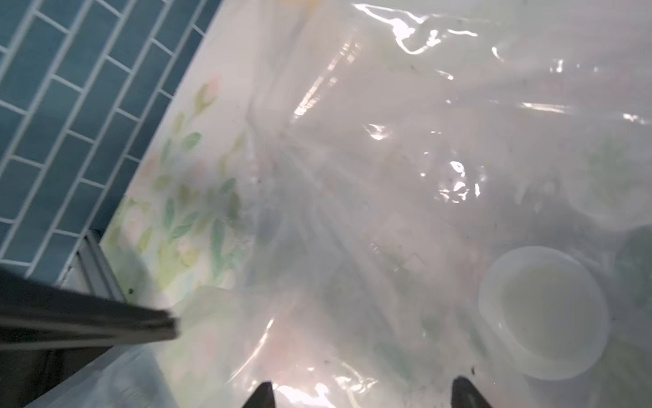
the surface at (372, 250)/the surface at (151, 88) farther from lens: the surface at (151, 88)
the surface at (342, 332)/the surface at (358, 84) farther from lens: the surface at (358, 84)
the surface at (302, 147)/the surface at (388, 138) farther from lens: the surface at (302, 147)
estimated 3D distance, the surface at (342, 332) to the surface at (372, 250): 6 cm
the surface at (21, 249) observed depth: 56 cm
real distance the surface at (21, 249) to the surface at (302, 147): 54 cm
